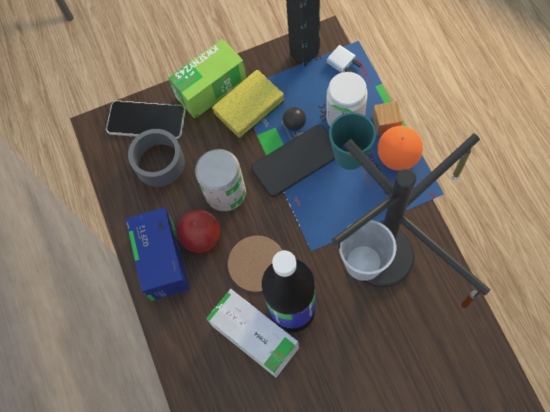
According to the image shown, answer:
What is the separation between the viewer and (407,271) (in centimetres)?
116.0

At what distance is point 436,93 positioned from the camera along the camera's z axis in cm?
220.2

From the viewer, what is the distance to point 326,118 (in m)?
1.264

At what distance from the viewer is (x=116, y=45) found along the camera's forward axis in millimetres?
2337

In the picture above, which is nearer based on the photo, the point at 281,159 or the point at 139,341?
the point at 281,159

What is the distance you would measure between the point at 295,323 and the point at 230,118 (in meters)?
0.405

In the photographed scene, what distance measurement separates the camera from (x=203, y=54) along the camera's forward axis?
1263mm

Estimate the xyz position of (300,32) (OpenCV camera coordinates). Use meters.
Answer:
(0.044, -0.306, 1.226)

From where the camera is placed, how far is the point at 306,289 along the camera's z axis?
96.4 centimetres

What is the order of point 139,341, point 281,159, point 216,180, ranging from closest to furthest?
point 216,180 < point 281,159 < point 139,341

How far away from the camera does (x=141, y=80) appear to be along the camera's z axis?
2284mm

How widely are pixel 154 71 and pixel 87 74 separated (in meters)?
0.227

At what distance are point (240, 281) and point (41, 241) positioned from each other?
402 millimetres

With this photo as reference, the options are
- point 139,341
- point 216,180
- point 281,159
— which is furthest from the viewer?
point 139,341

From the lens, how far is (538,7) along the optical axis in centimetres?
228.9

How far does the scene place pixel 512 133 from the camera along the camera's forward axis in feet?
7.019

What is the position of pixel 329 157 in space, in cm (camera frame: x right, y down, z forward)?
(9.8, -8.8, 124.6)

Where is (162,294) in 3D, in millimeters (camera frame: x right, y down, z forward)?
(-190, 150, 1166)

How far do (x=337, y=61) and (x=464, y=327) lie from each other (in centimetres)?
53.5

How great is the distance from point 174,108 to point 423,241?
22.66 inches

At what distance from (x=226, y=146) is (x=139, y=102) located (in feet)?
0.628
